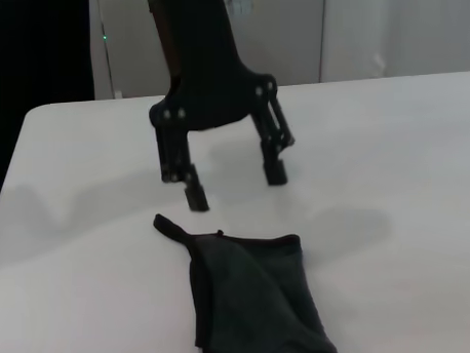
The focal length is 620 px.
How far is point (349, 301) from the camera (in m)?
0.444
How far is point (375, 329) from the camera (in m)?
0.422
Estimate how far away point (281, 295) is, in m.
0.413
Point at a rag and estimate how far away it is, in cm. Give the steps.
Location: (250, 299)
Edges: (194, 306), (304, 269)
Size in pixels = √((304 − 194)² + (306 − 269)²) = 116 px
Actual size ≈ 8.4 cm
Distance = focal length × actual size / size in pixels = 620 × 8.4 / 116 = 44.9 cm
